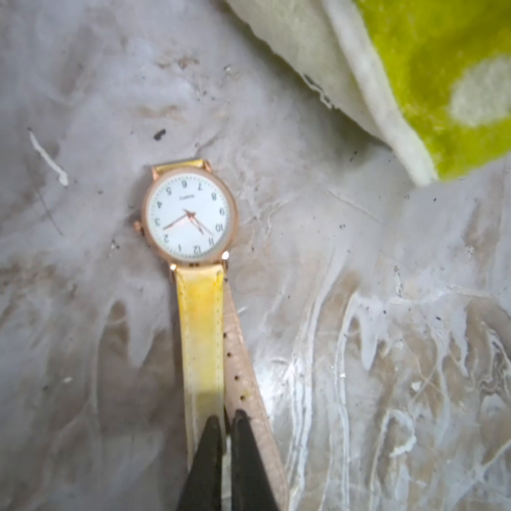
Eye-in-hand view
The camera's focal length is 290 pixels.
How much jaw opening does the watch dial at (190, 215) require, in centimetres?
I'd estimate 2.7 cm.
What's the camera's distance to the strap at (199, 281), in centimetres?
About 9.4 cm.
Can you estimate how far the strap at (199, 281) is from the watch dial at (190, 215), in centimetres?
I'd say 2.0 cm.
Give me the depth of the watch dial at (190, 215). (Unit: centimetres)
Somewhere near 9.3 cm.
